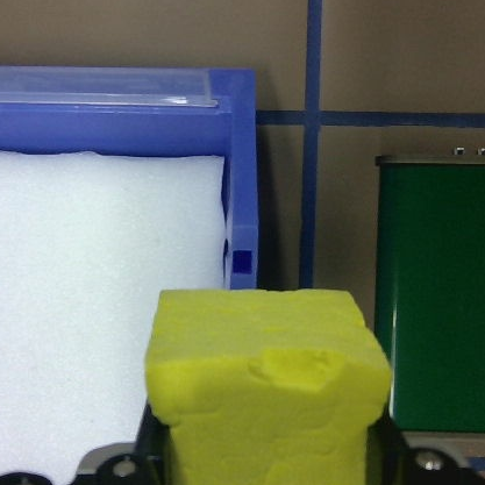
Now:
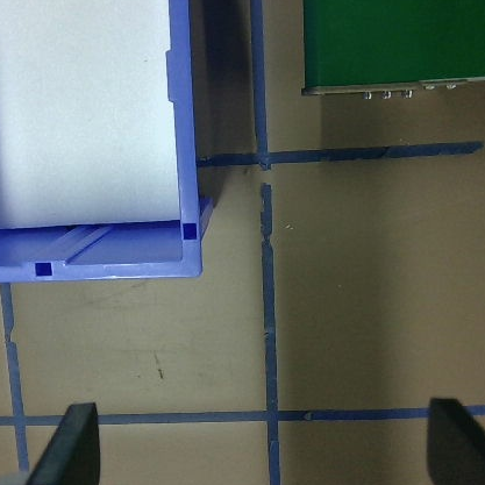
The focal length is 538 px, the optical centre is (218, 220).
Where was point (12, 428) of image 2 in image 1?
out of view
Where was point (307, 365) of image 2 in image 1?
out of view
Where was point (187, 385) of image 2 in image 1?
out of view
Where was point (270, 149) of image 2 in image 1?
hidden
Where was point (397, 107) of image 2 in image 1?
hidden
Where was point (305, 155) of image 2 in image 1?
hidden
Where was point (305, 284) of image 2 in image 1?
out of view
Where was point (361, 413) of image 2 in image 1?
out of view
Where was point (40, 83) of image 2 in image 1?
[34, 371]
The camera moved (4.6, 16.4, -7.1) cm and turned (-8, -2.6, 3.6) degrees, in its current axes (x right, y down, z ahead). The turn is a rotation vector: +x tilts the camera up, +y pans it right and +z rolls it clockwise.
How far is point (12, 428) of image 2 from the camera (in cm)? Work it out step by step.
Same point in image 1: out of view, so can't triangulate
Estimated depth ≈ 51.7 cm
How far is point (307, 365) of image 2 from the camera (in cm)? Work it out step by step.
Same point in image 1: out of view, so can't triangulate
Estimated depth ≈ 48.8 cm
